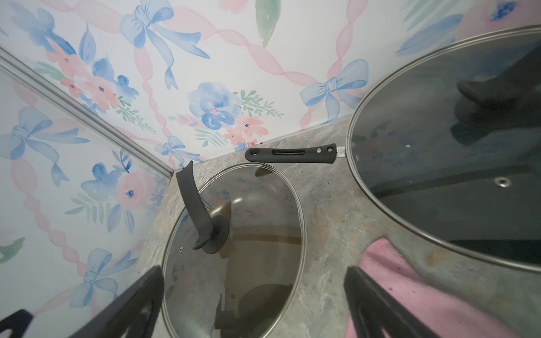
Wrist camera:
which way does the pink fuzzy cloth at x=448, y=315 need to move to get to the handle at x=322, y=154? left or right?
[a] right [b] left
b
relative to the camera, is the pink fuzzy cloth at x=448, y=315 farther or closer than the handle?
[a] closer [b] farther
a
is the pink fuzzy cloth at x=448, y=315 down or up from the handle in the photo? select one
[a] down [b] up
a
